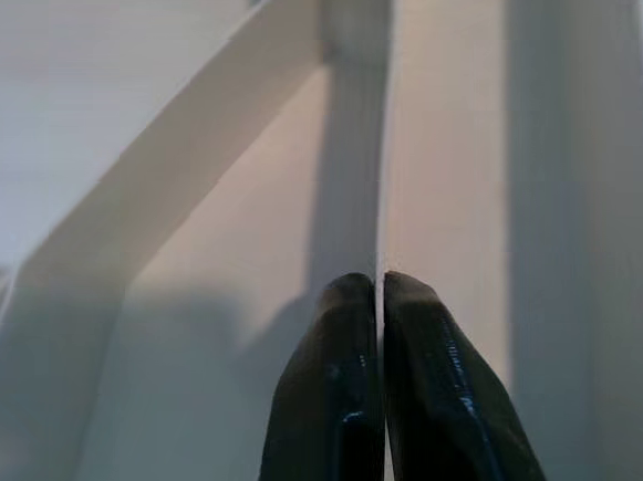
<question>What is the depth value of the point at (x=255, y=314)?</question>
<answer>0.125 m</answer>
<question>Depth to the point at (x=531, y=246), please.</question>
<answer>0.118 m</answer>
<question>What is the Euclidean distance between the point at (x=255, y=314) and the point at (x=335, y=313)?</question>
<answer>0.053 m</answer>
